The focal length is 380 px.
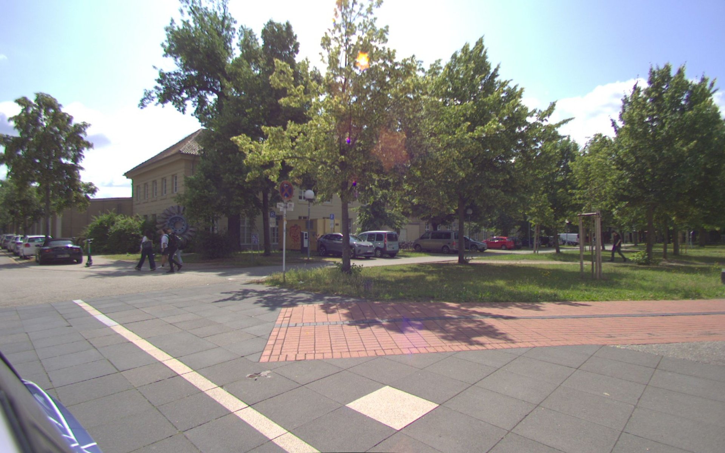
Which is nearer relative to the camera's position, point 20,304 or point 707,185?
point 20,304

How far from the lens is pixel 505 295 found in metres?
8.17

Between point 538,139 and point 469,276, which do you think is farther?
point 538,139

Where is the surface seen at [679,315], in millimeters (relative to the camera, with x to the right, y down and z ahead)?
(5853, 1586, 6841)

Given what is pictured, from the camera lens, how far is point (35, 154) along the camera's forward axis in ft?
68.8

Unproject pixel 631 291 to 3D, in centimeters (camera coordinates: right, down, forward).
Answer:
(673, 159, 921)

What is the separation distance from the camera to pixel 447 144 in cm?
1084

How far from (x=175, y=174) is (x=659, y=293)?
1281 inches

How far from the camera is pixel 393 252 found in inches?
1033

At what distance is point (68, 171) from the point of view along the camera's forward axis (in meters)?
22.2

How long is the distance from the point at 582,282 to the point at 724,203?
934cm

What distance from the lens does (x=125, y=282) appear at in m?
12.3

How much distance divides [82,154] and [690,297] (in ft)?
93.9

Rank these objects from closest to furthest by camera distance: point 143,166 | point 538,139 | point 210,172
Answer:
point 538,139
point 210,172
point 143,166

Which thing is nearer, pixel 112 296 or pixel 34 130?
pixel 112 296

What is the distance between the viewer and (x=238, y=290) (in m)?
9.83

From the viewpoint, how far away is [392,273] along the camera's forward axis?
1346 centimetres

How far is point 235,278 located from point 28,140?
1721cm

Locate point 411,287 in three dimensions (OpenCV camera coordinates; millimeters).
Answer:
(1453, 1611, 10050)

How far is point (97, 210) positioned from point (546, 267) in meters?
41.2

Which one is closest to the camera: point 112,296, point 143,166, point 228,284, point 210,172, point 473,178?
point 112,296

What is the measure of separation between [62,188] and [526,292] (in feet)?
83.0

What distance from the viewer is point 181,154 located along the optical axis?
29.8m
